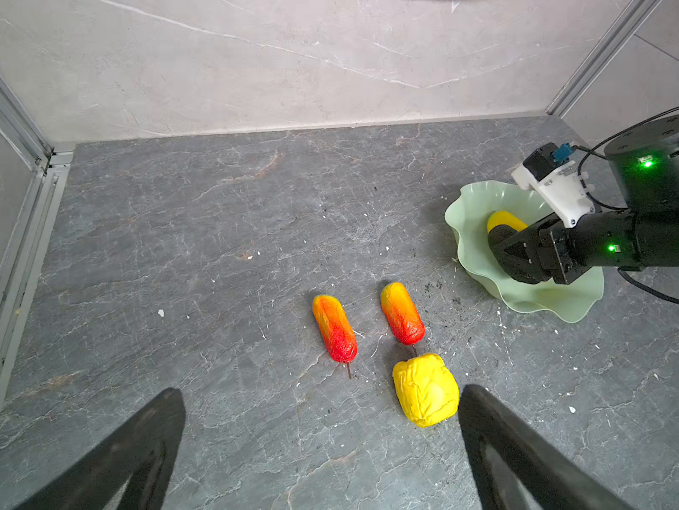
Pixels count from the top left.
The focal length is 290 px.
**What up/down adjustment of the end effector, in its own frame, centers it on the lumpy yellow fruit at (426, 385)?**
Down: 176 mm

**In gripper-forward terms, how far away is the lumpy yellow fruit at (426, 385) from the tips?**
~149 mm

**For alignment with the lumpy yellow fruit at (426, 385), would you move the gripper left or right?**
Right

